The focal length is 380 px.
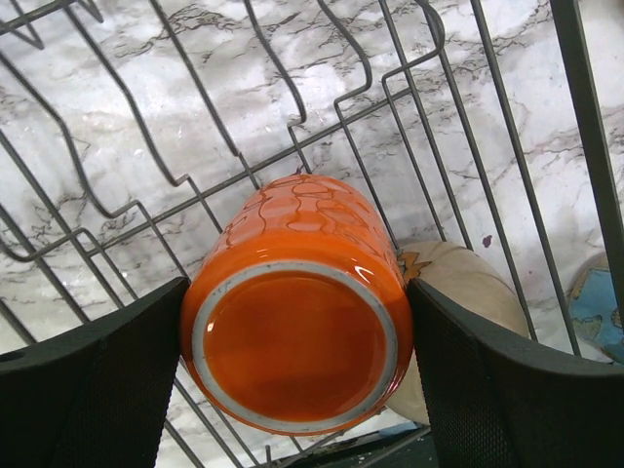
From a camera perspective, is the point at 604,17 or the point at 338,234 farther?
the point at 604,17

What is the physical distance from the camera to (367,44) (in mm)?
231

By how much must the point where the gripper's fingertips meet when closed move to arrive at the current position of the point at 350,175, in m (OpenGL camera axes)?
(0.030, 0.060, -0.100)

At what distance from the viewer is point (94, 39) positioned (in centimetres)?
20.3

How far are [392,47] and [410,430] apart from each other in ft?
0.961

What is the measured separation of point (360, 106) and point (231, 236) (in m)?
0.148

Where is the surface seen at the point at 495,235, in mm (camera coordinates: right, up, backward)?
(134, 2, -282)

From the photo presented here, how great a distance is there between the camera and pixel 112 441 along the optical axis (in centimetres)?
9.1

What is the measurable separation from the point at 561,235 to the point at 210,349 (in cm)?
28.5

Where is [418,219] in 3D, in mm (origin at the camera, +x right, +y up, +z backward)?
(73, 13, -266)

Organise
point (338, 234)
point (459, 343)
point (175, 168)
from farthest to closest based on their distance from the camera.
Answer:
point (175, 168) > point (338, 234) > point (459, 343)

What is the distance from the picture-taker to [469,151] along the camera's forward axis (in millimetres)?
262

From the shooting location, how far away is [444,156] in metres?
0.259

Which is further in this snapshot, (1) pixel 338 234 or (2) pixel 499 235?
(2) pixel 499 235

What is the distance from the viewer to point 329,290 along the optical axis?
114 mm

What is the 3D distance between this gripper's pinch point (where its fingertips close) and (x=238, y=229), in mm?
34

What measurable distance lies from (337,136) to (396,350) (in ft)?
0.516

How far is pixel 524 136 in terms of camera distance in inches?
10.48

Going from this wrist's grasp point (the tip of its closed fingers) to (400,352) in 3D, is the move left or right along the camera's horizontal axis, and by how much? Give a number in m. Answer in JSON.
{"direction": "right", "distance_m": 0.034}

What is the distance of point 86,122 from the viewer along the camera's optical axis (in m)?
0.212

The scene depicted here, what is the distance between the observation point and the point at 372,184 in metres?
0.253

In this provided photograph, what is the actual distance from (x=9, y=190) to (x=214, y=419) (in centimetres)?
19.6

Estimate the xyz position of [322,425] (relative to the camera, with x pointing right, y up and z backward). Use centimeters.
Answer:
(0.3, -6.4, -13.0)

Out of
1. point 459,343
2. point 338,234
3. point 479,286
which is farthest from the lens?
point 479,286

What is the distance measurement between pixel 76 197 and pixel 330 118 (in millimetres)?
157

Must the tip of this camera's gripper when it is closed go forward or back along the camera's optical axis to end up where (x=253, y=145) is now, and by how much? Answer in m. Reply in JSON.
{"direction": "forward", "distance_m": 0.083}

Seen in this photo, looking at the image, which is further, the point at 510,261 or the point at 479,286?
the point at 510,261
